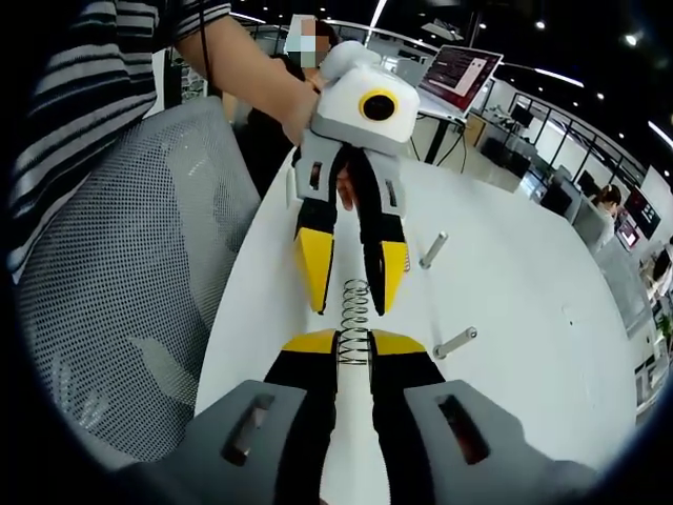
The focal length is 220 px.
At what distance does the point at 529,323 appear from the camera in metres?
0.25

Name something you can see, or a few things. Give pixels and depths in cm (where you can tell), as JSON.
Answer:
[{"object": "grey mesh office chair", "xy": [126, 274]}, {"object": "person", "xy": [608, 196]}, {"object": "open laptop", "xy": [460, 76], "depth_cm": 49.6}]

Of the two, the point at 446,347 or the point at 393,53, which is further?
the point at 393,53

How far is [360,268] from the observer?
0.885 ft

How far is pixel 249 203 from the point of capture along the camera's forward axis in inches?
11.88

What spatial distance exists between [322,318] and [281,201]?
205 mm

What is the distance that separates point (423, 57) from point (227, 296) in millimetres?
5859

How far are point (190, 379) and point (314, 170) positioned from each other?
0.745ft

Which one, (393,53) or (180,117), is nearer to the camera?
(180,117)

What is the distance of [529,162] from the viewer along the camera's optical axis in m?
3.31

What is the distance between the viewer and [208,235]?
0.22m

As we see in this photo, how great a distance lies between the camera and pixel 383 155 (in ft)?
0.56

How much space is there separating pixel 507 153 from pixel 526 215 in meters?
4.40

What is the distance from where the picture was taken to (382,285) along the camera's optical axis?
0.14m

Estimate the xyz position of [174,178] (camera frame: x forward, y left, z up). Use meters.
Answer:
(0.167, 0.171, 0.063)

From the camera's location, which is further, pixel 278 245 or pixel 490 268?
pixel 490 268

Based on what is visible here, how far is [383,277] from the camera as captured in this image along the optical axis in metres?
0.14

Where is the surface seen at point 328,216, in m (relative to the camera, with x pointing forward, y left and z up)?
(0.140, 0.011, 0.016)
